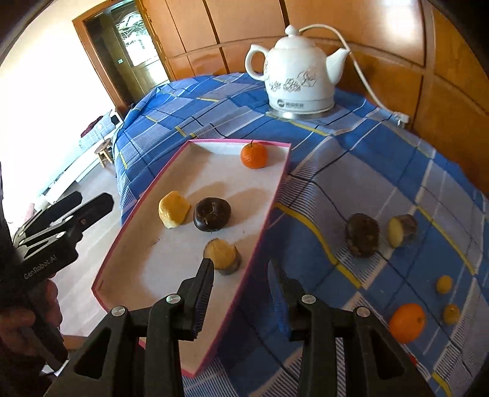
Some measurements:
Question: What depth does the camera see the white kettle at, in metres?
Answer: 0.258

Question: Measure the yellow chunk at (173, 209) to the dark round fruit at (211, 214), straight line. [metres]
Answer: 0.058

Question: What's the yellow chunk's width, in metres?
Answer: 0.043

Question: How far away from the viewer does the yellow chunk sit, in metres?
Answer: 0.234

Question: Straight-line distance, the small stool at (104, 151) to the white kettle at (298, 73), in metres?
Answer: 2.034

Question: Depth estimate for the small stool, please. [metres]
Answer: 1.521

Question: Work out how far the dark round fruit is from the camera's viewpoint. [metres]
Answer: 0.214

